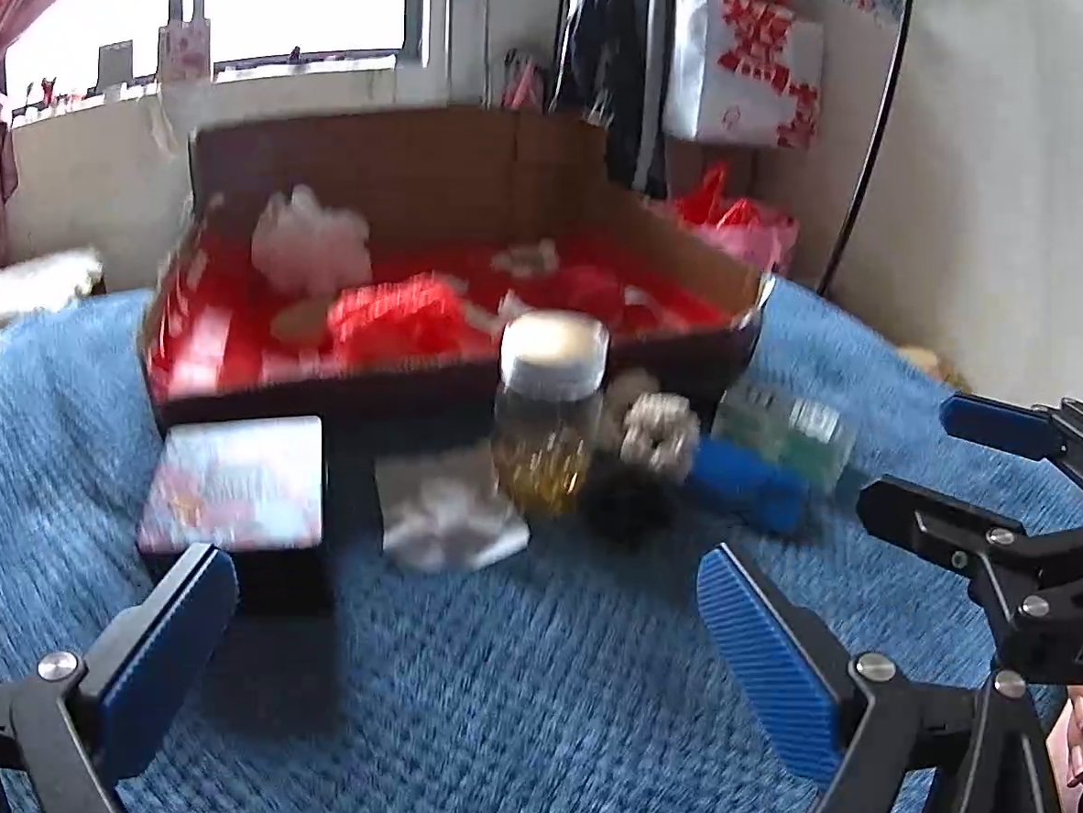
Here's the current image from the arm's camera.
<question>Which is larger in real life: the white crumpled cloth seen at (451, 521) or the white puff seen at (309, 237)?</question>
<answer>The white puff</answer>
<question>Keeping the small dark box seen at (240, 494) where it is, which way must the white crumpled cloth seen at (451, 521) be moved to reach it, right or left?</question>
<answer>Left</answer>
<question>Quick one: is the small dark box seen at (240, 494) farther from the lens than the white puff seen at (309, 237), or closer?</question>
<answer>Closer</answer>
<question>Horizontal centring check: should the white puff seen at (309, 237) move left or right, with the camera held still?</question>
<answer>Right</answer>
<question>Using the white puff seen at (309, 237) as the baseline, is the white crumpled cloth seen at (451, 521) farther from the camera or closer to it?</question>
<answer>Closer</answer>
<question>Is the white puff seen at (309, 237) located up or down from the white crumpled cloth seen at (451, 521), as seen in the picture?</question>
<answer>Up</answer>
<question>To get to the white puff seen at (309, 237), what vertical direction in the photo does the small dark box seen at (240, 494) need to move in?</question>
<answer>Up</answer>
